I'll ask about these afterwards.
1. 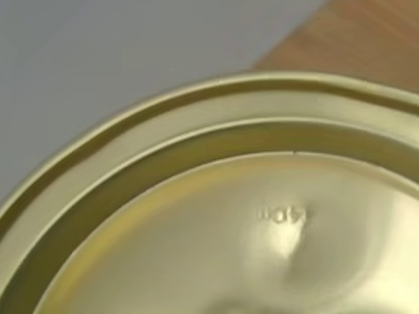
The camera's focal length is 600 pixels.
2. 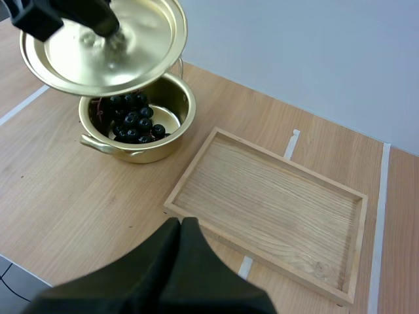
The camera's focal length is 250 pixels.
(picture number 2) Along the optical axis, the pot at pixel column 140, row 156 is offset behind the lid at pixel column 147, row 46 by 3.9 inches.
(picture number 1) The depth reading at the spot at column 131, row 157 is 6.1 inches.
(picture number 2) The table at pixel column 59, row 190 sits 14.1 inches from the camera.
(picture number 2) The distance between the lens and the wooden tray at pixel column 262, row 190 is 15.1 inches.
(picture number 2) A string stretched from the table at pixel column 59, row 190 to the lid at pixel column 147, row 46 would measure 9.5 inches.
